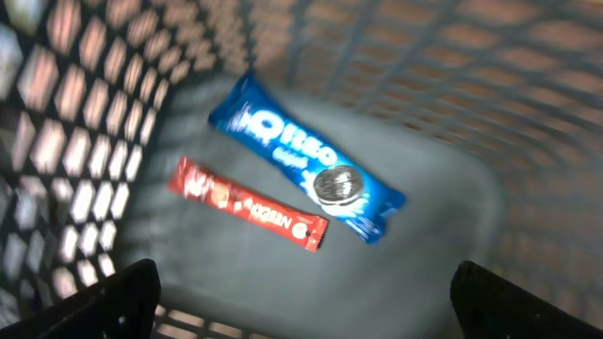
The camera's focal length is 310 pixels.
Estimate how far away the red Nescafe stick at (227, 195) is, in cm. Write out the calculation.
Real size ≈ 15.5 cm
Endpoints: (174, 172), (322, 237)
Size in the image = √((322 - 174)² + (237 - 172)²) = 162 px
Depth = focal length × real size / size in the image = 310 × 15.5 / 162 = 29.7 cm
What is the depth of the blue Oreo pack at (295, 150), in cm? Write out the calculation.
Real size ≈ 19.1 cm
Endpoints: (228, 97), (384, 221)
Size in the image = √((384 - 228)² + (221 - 97)²) = 199 px
Depth = focal length × real size / size in the image = 310 × 19.1 / 199 = 29.8 cm
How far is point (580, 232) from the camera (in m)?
0.236
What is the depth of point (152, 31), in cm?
22.0
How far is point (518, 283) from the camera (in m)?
0.274
